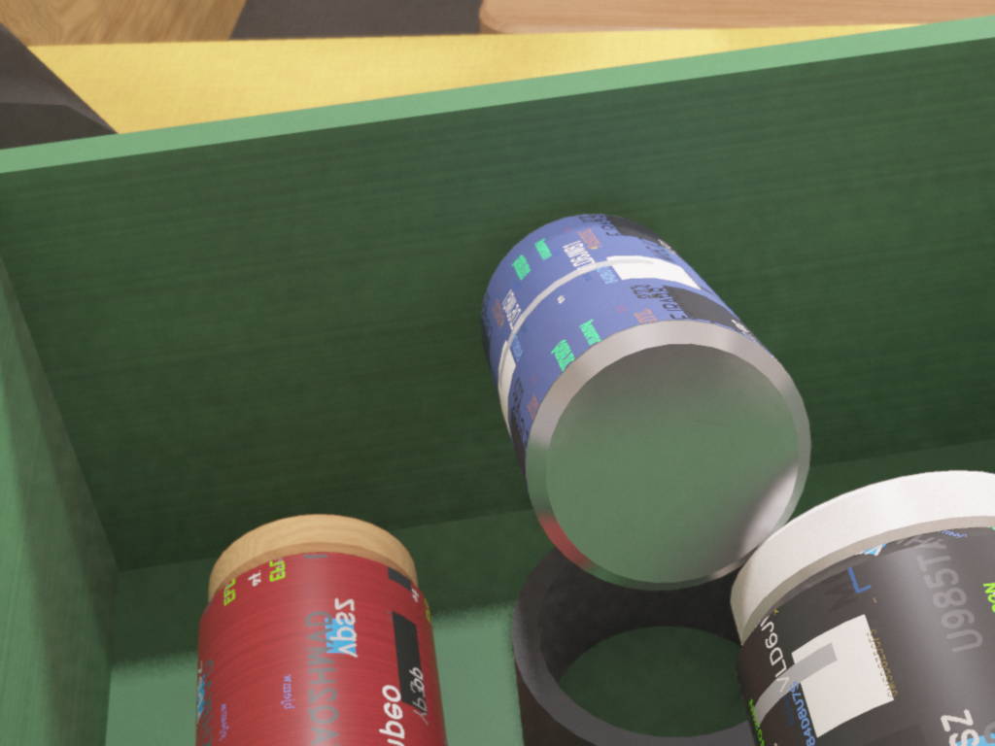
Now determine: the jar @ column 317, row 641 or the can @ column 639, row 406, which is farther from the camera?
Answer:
jar
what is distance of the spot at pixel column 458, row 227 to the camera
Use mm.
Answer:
438
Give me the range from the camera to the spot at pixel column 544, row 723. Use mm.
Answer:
406
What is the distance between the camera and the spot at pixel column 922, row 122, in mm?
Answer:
436
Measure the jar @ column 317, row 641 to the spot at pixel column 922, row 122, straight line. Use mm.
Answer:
234
